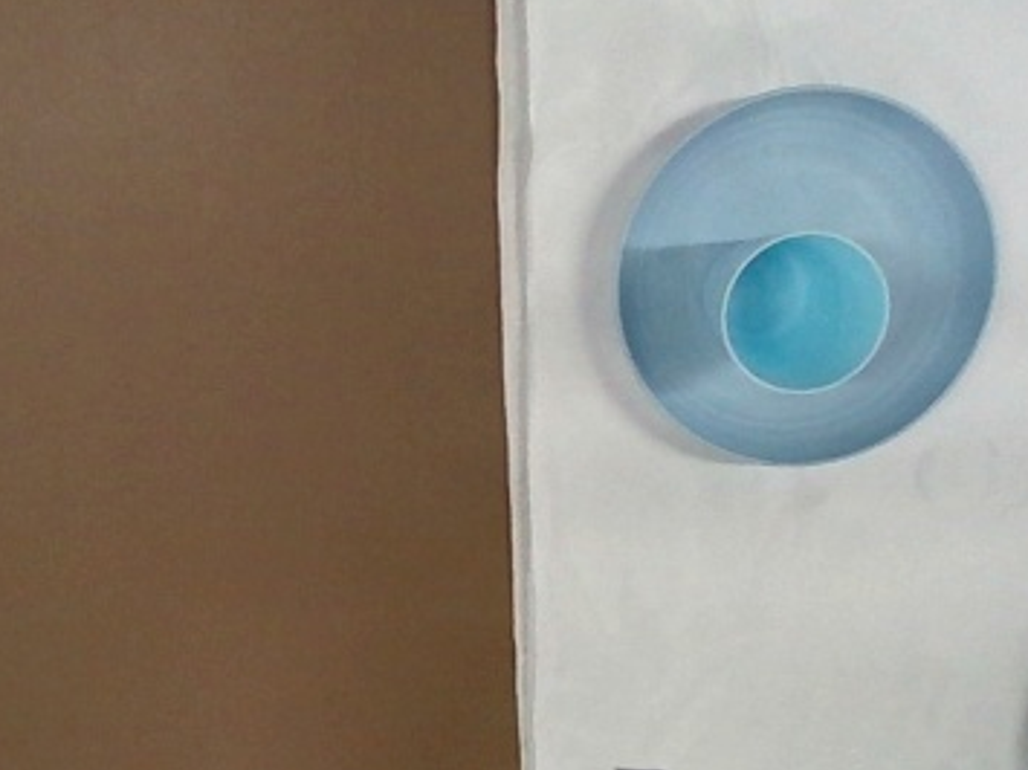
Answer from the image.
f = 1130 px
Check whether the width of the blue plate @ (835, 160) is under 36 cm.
Yes
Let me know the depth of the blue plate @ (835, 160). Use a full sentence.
In camera coordinates, the blue plate @ (835, 160) has a depth of 58.3 cm.
